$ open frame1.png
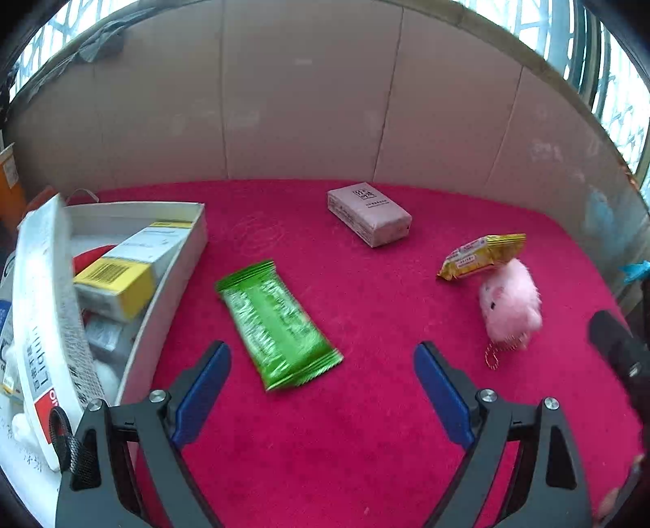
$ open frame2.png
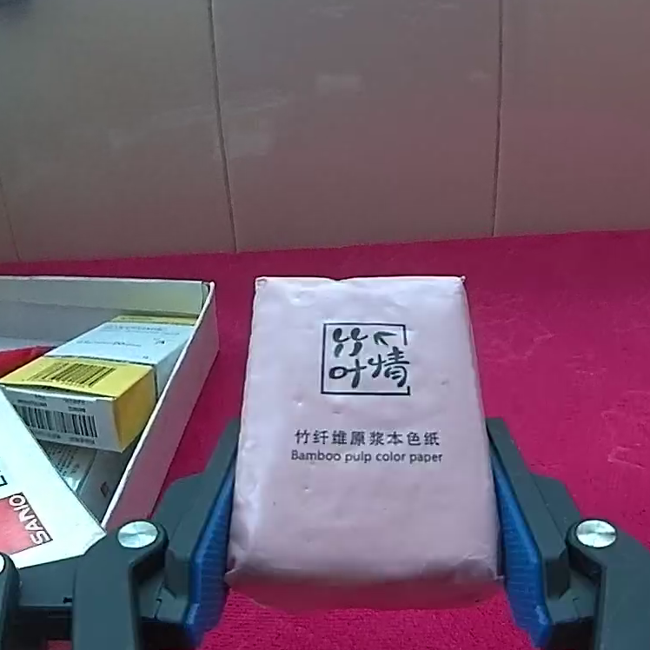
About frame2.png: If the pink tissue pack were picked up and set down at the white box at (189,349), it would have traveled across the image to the left.
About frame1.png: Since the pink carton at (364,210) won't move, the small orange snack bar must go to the left in the image to meet it.
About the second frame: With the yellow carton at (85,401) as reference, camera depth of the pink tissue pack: closer.
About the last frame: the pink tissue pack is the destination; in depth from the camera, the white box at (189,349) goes closer
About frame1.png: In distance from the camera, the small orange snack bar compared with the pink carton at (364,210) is closer.
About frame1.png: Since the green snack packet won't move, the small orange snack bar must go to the left in the image to meet it.
